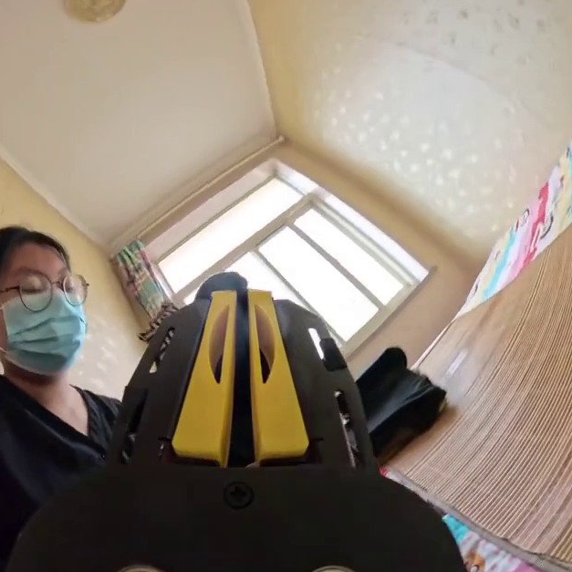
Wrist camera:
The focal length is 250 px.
**In three-dimensional space, how far apart are the spot at (x=366, y=280) and the spot at (x=444, y=298)? No need to be exact. Reply in plain English.**
It's about 0.9 metres.

**Range to the spot at (x=420, y=319)? No need to be exact. Reply in plain English.**
2.4 metres or so.

**Tell me which of the spot at (x=366, y=280) and the spot at (x=404, y=338) sits nearer to the lens. Reply in plain English.**
The spot at (x=404, y=338) is nearer the lens.

**What's the camera depth reading for the spot at (x=413, y=341)? No need to be exact. Reply in plain English.**
It's roughly 2.3 metres from the lens.

